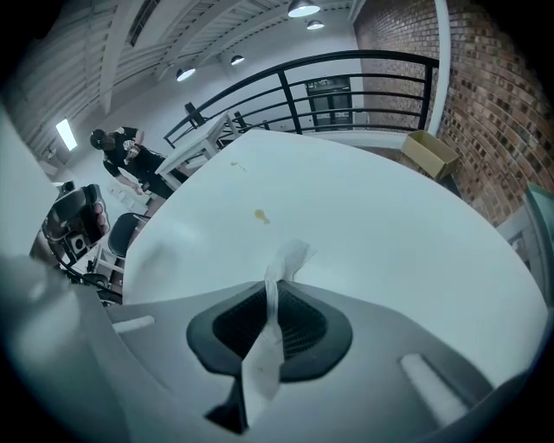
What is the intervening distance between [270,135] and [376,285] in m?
0.34

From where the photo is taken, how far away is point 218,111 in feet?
12.69

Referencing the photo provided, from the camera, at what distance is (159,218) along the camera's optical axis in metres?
0.29

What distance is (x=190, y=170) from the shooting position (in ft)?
9.02

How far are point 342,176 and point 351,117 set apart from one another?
6.47m

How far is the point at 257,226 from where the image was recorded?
15.9 cm

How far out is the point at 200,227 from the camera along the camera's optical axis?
19.8cm

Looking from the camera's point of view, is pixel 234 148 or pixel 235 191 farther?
pixel 234 148

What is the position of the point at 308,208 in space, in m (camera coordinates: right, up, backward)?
(0.039, 0.007, -0.149)

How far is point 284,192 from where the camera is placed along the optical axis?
0.575 ft

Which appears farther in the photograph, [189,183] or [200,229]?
[189,183]

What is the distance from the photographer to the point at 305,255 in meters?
0.13

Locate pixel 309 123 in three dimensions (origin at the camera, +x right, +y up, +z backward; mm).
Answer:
(1503, 3946, -4898)

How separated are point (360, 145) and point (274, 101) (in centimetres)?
412.3

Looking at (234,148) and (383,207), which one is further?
(234,148)

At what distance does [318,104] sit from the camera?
4356 mm

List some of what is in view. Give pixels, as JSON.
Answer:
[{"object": "white tissue", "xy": [289, 258]}]

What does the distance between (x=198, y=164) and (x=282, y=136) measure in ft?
9.65
